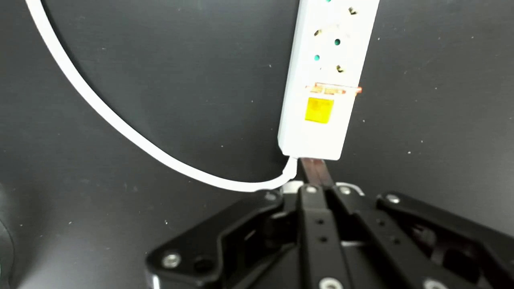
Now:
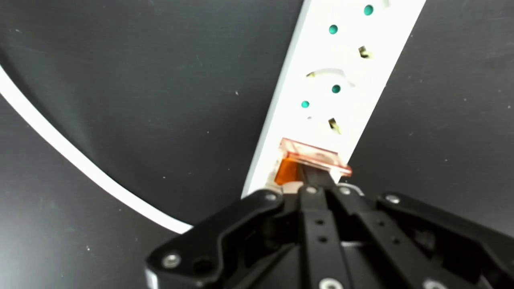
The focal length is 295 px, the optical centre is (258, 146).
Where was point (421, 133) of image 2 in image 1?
[412, 70]
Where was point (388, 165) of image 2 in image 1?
[393, 101]
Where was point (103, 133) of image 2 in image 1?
[172, 118]
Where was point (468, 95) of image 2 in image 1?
[441, 34]
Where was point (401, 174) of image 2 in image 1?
[404, 107]
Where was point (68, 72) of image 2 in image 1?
[142, 74]
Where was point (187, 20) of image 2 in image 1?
[227, 17]
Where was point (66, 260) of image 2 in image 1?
[148, 237]
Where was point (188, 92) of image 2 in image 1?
[233, 73]
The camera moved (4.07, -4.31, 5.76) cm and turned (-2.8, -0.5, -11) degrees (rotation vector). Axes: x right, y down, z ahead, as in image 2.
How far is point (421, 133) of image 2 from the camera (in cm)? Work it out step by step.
In image 1: (412, 70)
Lens distortion: small
With the camera's turn undone = (412, 70) rotated by (2.8, 0.5, 11) degrees = (430, 86)
Parallax in y = 86 − 133 = -47 px
Pixels from centre = 86 − 146 = -60 px
Depth = (focal length × move down − pixels from centre × move ahead) / parallax = (295 × (-4.31) − (-60) × 5.76) / (-47) = (-1271.45 − (-345.6)) / (-47) = -925.85 / (-47) = 19.7 cm
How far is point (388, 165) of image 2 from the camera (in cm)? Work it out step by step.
In image 1: (393, 101)
Lens distortion: small
With the camera's turn undone = (393, 101) rotated by (2.8, 0.5, 11) degrees = (405, 113)
Parallax in y = 113 − 165 = -52 px
Pixels from centre = 113 − 146 = -33 px
Depth = (focal length × move down − pixels from centre × move ahead) / parallax = (295 × (-4.31) − (-33) × 5.76) / (-52) = (-1271.45 − (-190.08)) / (-52) = -1081.37 / (-52) = 20.8 cm
